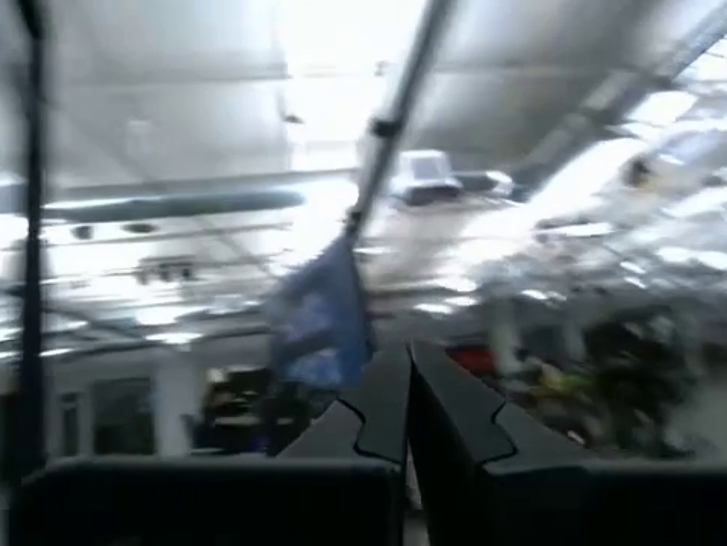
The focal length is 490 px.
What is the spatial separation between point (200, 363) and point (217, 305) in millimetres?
591

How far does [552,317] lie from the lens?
5.143m

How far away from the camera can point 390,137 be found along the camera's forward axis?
3370mm

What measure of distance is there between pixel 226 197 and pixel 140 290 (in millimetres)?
1818

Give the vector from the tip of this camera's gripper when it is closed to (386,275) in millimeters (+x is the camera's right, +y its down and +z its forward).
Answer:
(228, 4, 4947)

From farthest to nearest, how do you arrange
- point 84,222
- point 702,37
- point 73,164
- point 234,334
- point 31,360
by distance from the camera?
point 234,334 > point 84,222 > point 73,164 > point 702,37 > point 31,360

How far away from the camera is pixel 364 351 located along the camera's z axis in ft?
3.428

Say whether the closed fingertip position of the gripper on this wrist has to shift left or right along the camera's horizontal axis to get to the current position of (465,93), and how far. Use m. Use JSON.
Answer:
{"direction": "right", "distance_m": 0.648}

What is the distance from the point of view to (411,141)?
3553mm

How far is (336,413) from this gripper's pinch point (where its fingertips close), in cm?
4.1

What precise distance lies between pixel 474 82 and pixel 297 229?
6.230ft

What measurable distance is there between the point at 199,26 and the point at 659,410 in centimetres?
496.4

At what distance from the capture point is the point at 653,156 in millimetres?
3806

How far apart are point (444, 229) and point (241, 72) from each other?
2.358 metres

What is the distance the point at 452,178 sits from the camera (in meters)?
3.900

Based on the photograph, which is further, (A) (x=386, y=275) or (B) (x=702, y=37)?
(A) (x=386, y=275)

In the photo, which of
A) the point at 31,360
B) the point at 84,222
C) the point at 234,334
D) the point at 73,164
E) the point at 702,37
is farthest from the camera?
the point at 234,334

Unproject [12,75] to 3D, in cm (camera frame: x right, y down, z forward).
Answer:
(-186.3, -105.0, 258.2)

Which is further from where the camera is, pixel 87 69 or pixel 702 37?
pixel 702 37

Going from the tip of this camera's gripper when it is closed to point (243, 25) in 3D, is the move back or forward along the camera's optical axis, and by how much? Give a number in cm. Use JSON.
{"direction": "forward", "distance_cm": 245.2}

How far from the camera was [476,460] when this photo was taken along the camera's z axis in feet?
0.198

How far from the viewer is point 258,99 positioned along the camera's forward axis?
303.3 cm

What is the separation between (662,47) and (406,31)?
5.223ft

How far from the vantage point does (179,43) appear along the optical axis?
8.559 feet

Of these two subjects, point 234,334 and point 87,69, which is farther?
point 234,334

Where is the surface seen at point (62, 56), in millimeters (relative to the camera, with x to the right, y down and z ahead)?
(-1597, -1146, 2586)

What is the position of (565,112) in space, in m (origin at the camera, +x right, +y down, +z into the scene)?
(1.402, -1.109, 3.417)
